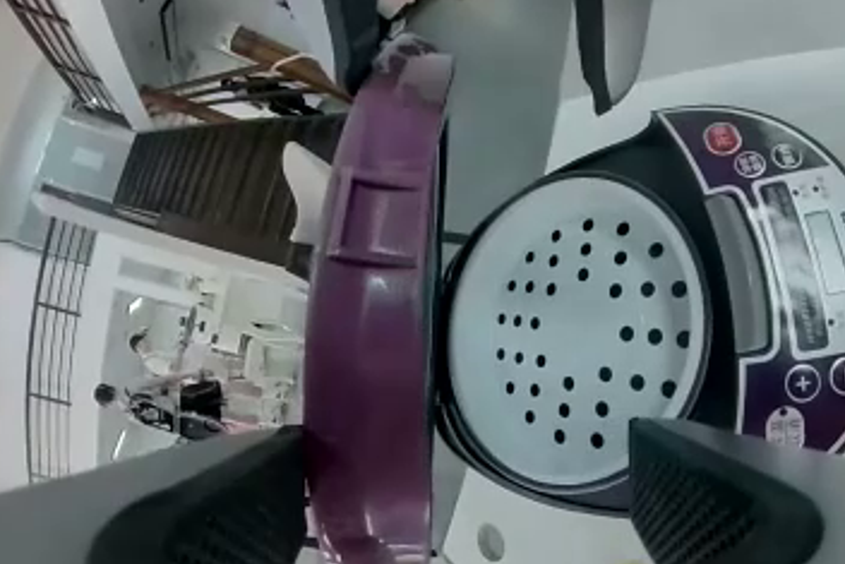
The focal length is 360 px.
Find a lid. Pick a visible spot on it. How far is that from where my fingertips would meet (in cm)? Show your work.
Where the fingertips would meet: at (484, 418), depth ≈ 11.0 cm
Lid: at (382, 294), depth ≈ 9.1 cm
Forward = object depth - fingertip depth = 9.1 - 11.0 = -1.9 cm
Right of the fingertips ≈ -2.8 cm
Down from the fingertips ≈ -4.3 cm
Straight-line distance = sqrt(forward^2 + right^2 + down^2) = sqrt((-1.9)^2 + (-2.8)^2 + (-4.3)^2) = 5.5 cm
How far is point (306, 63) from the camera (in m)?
2.34
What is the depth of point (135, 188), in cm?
348.1
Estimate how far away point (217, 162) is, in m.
3.23
